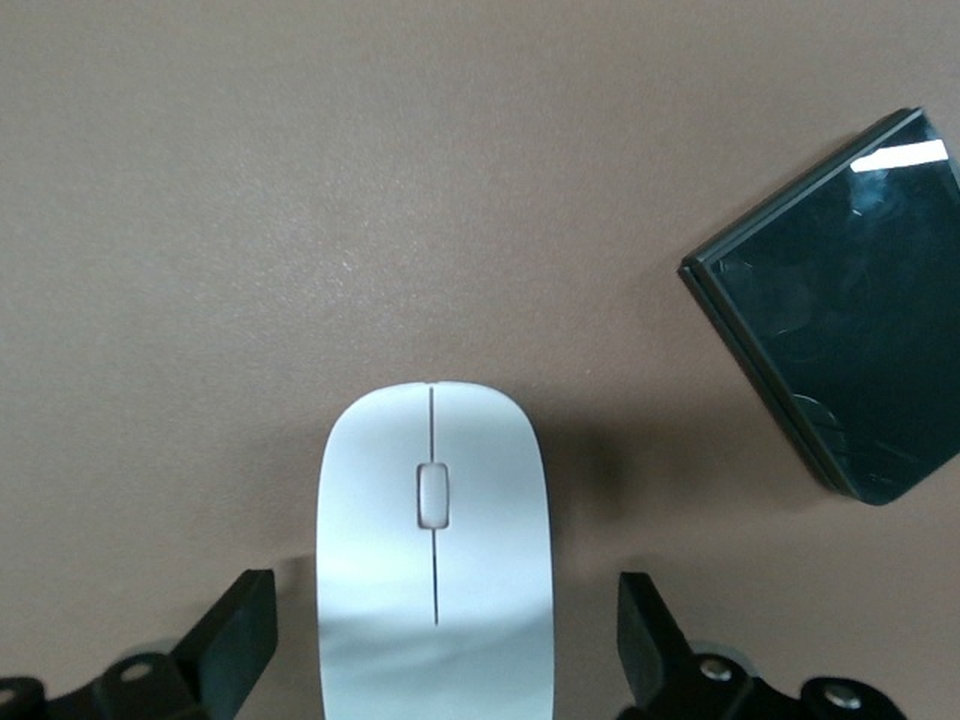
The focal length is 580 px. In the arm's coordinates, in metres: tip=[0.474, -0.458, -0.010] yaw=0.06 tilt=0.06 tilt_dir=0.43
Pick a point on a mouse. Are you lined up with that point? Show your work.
Mouse: pixel (432, 554)
Spot straight below the gripper: (448, 586)
Offset right in the image: about -0.003 m
Offset up in the image: about 0.016 m
Image right, in the arm's axes = (cos(yaw), sin(yaw)) = (cos(0.06), sin(0.06)) = (0.998, 0.060)
Image up, in the arm's axes = (-sin(yaw), cos(yaw)) = (-0.060, 0.998)
Move = offset right * image right + offset up * image up = -0.003 * (0.998, 0.060) + 0.016 * (-0.060, 0.998) = (-0.004, 0.016) m
Goal = tip + move = (0.474, -0.458) + (-0.004, 0.016) = (0.470, -0.442) m
Length of the move = sqrt((-0.004)^2 + 0.016^2) = 0.016 m
Lined up (within 0.02 m)? 0.016 < 0.02, so yes
